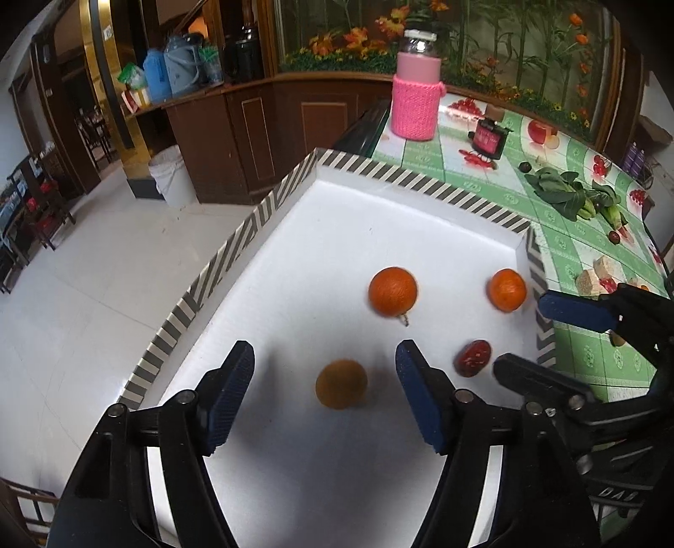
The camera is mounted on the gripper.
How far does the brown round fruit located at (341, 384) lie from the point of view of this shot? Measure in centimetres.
12.8 centimetres
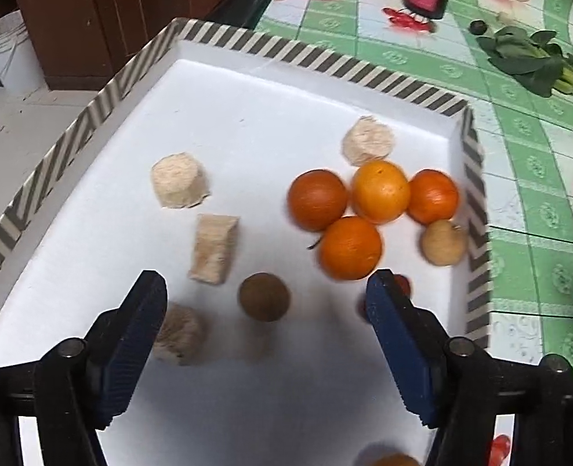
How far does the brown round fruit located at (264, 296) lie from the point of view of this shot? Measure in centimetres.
15.4 centimetres
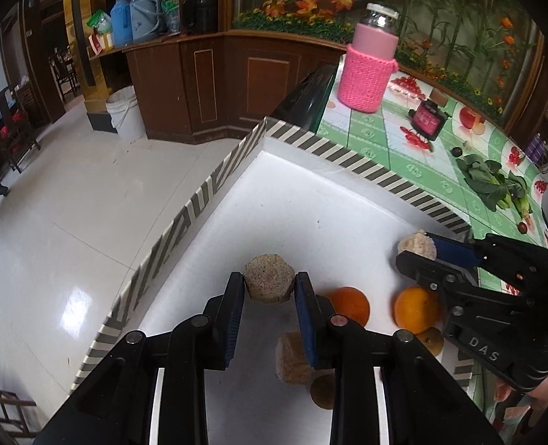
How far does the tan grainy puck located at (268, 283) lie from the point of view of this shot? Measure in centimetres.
11.3 centimetres
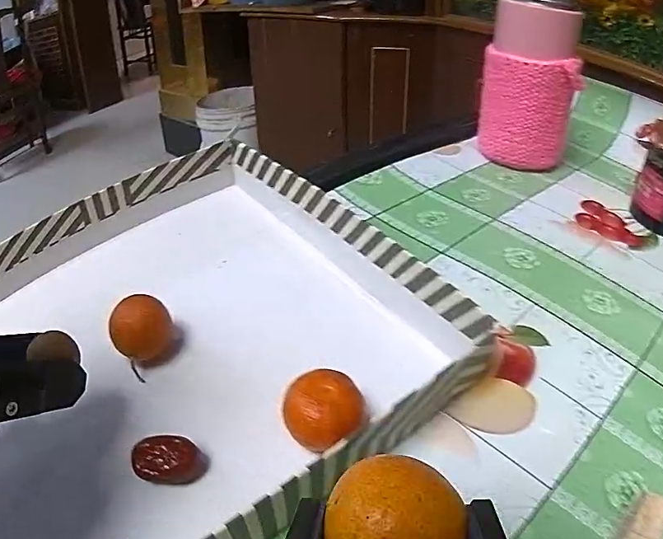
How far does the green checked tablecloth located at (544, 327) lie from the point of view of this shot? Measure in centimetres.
25.3 centimetres
